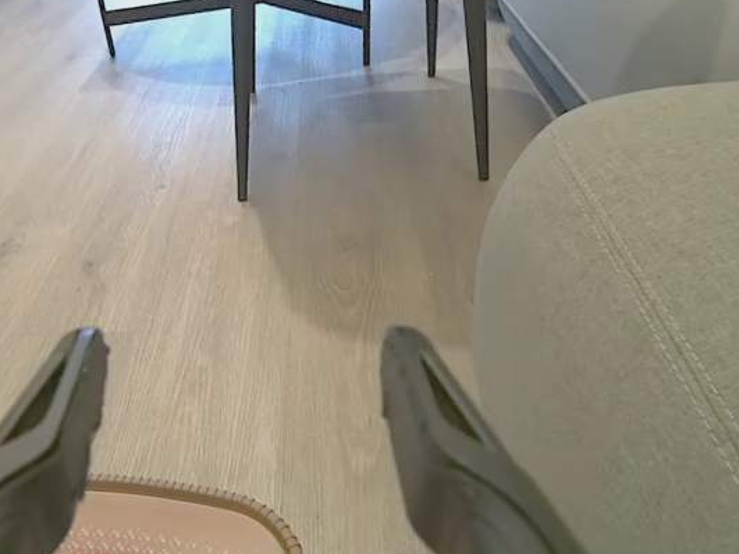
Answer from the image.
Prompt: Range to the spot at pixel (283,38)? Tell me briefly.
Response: Somewhere near 1756 mm.

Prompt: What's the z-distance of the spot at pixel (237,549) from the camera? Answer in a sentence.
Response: I'd say 485 mm.

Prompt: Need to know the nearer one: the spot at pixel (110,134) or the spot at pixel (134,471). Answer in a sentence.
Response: The spot at pixel (134,471) is nearer the lens.

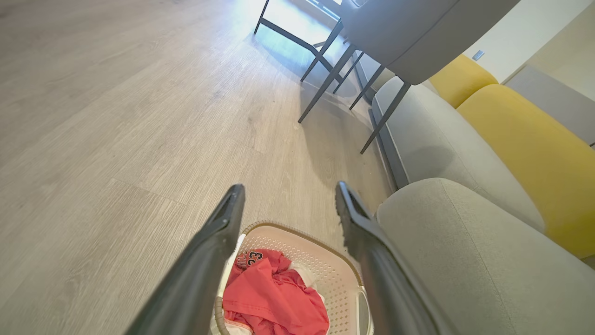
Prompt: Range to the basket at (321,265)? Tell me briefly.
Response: Somewhere near 557 mm.

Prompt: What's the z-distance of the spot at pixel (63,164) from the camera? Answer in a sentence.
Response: I'd say 508 mm.

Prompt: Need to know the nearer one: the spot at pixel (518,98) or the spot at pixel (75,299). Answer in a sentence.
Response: The spot at pixel (75,299) is nearer the lens.

